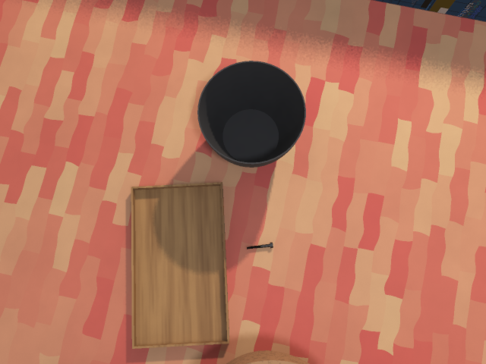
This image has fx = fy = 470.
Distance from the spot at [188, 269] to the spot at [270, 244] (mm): 80
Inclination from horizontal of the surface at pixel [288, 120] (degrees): 74
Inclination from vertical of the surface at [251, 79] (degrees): 12
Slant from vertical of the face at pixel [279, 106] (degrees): 17
